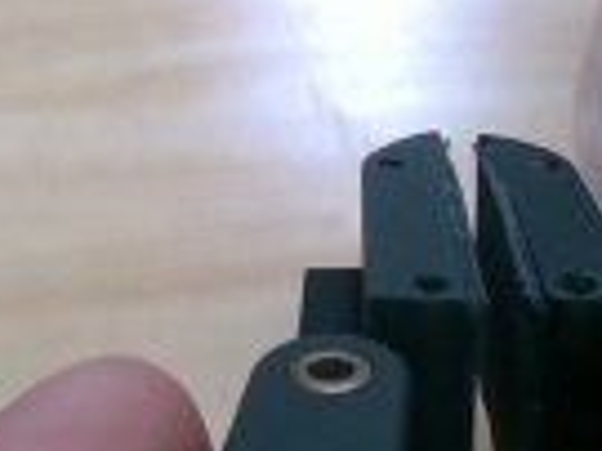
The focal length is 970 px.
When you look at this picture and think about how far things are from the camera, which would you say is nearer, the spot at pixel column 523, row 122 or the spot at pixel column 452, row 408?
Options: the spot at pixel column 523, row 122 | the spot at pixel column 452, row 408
the spot at pixel column 452, row 408
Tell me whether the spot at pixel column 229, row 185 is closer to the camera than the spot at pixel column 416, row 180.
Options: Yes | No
No
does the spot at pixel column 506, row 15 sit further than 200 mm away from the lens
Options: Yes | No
Yes
